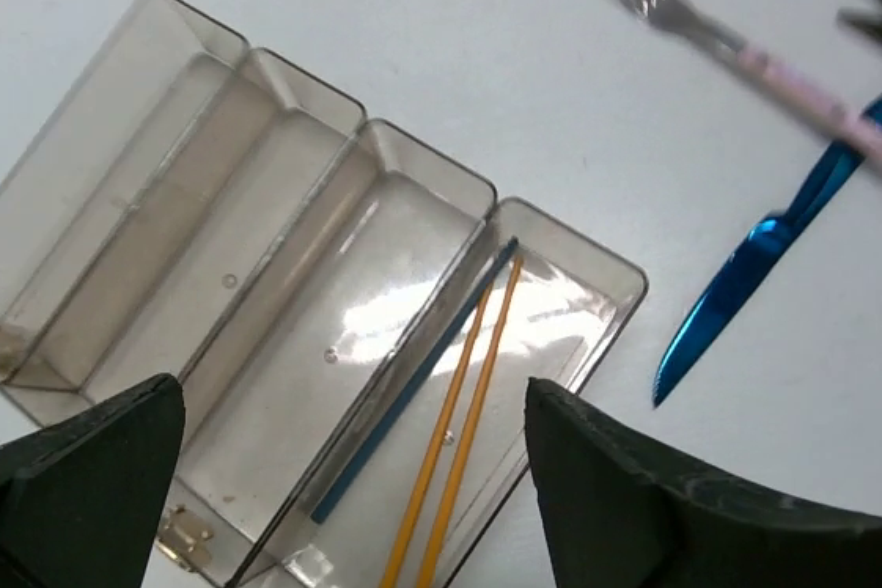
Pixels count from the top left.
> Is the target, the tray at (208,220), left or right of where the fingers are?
left
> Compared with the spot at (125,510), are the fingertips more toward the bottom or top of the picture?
top
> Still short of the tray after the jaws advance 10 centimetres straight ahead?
yes
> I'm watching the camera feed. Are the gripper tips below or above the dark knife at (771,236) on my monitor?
below
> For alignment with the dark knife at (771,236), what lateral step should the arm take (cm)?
right 21.2
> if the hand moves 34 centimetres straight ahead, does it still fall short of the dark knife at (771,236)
no
